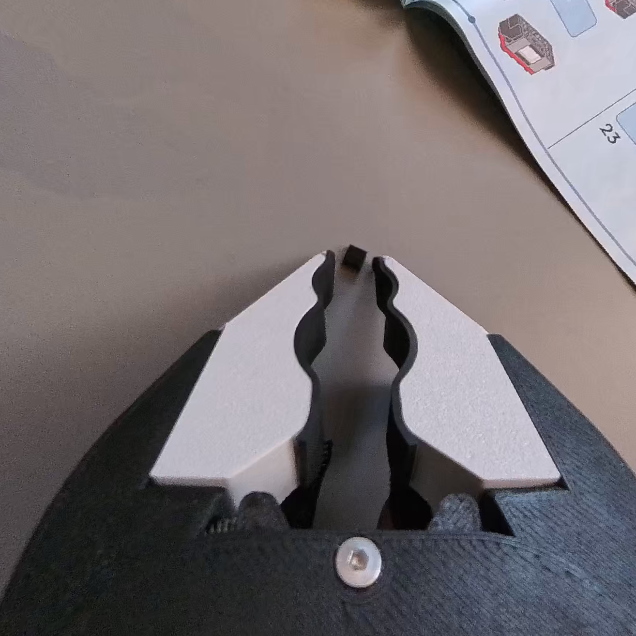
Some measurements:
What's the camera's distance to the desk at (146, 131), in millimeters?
165 millimeters.
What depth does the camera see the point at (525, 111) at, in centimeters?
15.5 centimeters.
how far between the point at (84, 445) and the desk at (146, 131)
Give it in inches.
4.8 inches.
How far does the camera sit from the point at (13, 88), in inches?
6.7 inches.
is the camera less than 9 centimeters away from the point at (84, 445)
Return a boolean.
False
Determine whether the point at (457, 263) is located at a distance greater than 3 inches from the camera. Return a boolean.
True
